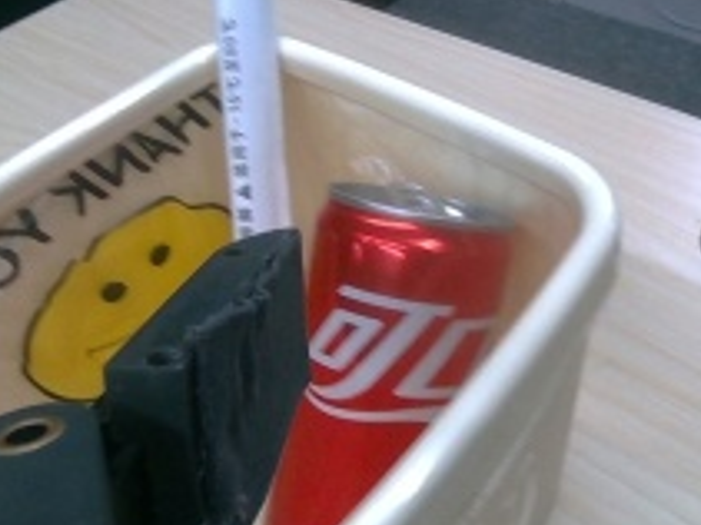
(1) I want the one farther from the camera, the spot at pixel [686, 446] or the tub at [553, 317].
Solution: the spot at pixel [686, 446]
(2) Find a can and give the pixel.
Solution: [380, 353]
